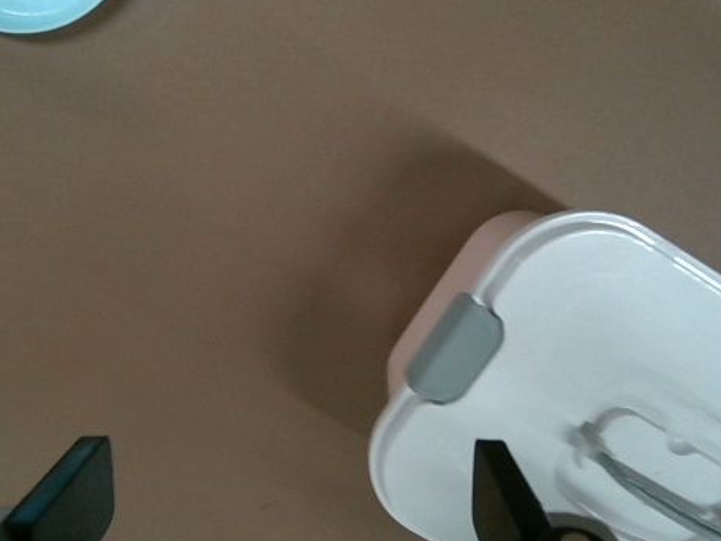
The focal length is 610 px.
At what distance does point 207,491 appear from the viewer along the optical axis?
0.558m

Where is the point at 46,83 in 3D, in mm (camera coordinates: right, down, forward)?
(-239, -143, 447)

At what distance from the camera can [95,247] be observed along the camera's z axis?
48.7cm

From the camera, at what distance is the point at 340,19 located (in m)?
0.450

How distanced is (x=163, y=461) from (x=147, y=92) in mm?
320

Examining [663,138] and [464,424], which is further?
[663,138]

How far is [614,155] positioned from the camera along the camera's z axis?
49.4 cm

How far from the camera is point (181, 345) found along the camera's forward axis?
1.695ft

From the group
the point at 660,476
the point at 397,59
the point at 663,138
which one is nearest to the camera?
the point at 660,476

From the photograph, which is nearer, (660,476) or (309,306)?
(660,476)

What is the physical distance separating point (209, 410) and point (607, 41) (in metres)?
0.443

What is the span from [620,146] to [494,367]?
0.238 m

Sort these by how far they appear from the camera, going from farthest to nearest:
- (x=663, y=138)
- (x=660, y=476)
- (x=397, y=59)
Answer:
(x=663, y=138) > (x=397, y=59) > (x=660, y=476)

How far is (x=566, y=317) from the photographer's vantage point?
0.362 m

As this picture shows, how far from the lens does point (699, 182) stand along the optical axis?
0.506 m

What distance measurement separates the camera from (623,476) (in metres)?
0.372

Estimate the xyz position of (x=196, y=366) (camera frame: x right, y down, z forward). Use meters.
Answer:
(-0.141, 0.082, 0.523)

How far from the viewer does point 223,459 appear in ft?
1.806

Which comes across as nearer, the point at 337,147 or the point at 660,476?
the point at 660,476

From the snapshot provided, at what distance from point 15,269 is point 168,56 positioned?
21.6 cm

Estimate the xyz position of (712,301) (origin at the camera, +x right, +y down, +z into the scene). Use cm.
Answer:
(20.4, 1.7, 36.5)

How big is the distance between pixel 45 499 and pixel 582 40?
0.473 metres

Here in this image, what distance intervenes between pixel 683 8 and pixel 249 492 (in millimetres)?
539
